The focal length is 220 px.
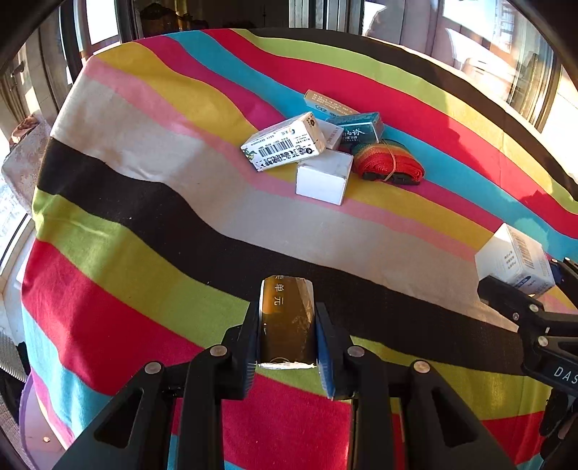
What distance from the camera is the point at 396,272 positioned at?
155mm

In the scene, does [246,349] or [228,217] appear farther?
[228,217]

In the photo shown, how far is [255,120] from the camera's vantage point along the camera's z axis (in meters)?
0.207

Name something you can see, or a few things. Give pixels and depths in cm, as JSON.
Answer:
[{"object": "small golden-brown pack", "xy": [285, 325], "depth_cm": 9.7}, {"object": "beige box", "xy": [325, 101], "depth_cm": 21.6}, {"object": "barcoded white carton", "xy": [285, 143], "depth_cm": 16.7}, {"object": "plain white box", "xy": [323, 177], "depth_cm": 17.4}, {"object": "teal box", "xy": [358, 127], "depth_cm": 19.2}, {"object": "rolled rainbow strap", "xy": [388, 163], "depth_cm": 19.2}]

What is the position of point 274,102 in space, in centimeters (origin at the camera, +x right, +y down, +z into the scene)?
(-1.4, -17.8, 22.5)

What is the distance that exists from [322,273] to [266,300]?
61mm

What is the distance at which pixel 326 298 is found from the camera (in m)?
0.146

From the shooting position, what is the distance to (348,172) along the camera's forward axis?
171 millimetres

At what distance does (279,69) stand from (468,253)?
331mm

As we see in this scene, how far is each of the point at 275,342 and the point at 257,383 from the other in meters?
0.046

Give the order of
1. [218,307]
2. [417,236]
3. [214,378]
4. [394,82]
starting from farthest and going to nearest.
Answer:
1. [394,82]
2. [417,236]
3. [218,307]
4. [214,378]

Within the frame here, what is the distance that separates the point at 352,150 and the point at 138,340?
0.843 feet

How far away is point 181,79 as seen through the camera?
147 mm

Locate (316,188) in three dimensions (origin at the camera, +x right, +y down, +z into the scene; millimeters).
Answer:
(27, -54, 185)

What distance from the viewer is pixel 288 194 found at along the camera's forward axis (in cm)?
19.9

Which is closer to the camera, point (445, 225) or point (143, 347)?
point (143, 347)

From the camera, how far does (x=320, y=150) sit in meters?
0.164

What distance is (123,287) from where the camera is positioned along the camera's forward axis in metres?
0.110
